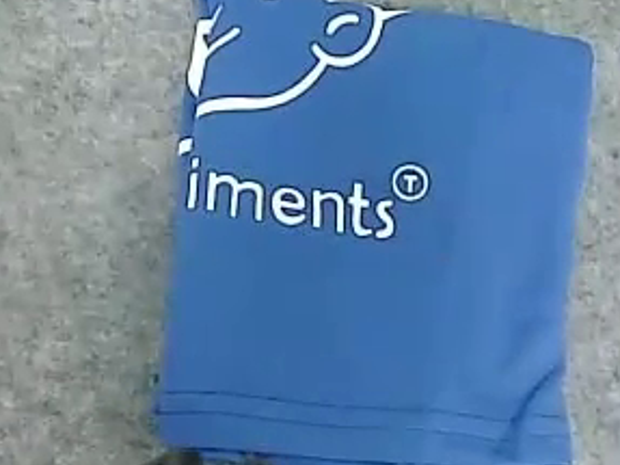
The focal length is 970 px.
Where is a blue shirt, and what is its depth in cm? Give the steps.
Location: (383, 161)
Opposite edges: (176, 222), (572, 257)
Apparent span = √((572 - 176)² + (257 - 222)²) = 398 px
True span ≈ 13.8 cm
Depth = focal length × true span / apparent span = 970 × 13.8 / 398 = 33.6 cm
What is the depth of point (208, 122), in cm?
32.1
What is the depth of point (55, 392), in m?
0.319
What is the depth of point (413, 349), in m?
0.322
